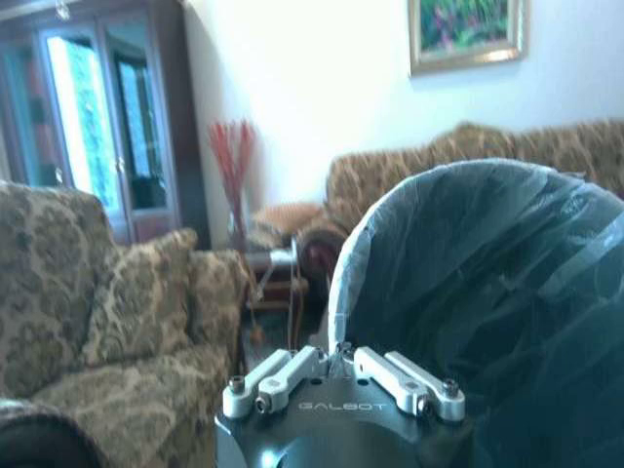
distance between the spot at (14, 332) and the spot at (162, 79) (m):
1.7
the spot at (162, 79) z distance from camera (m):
2.4
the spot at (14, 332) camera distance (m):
1.0
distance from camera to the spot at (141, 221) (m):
2.6
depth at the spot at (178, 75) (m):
2.6
